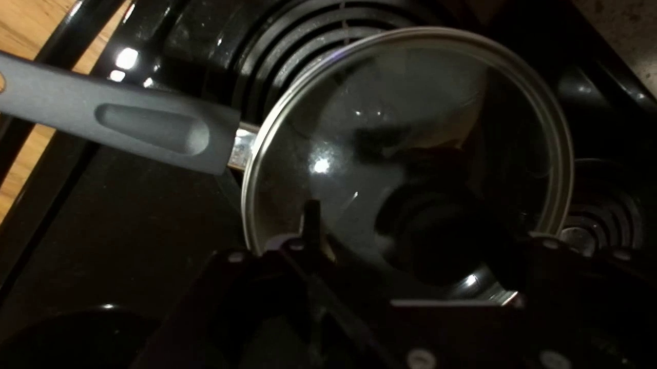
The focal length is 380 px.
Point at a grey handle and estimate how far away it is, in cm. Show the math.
Position in the image: (174, 128)
Opposite edges: (104, 144), (120, 83)
Apparent span = sqrt((120 - 104)**2 + (144 - 83)**2) = 63 px
Real span ~ 3.1 cm
Depth = focal length * real span / apparent span = 380 * 3.1 / 63 = 18.7 cm
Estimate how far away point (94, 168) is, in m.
0.282
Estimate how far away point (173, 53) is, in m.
0.262
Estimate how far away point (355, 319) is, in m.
0.082
